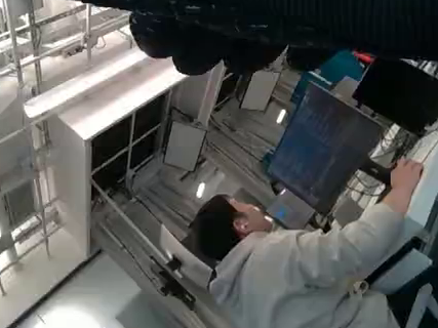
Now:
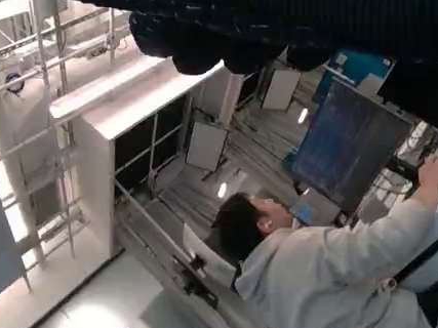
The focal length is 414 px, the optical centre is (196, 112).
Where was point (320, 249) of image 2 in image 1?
[292, 253]
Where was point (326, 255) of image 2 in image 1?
[298, 259]
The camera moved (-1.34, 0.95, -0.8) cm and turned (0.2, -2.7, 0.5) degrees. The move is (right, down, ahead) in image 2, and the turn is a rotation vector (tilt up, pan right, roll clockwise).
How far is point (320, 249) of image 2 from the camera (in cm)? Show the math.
Match in image 1: (292, 253)
Lens distortion: small
Corrected for the turn = (292, 253) rotated by (-0.2, 2.7, -0.5) degrees = (314, 255)
Disparity in x = 314 − 320 = -6 px, too small to triangulate
Estimated depth ≈ 103.6 cm
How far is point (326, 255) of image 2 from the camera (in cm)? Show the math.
Match in image 1: (298, 259)
Lens distortion: small
Corrected for the turn = (298, 259) rotated by (-0.2, 2.7, -0.5) degrees = (320, 262)
Disparity in y = 262 − 255 = 7 px, too small to triangulate
Estimated depth ≈ 101.5 cm
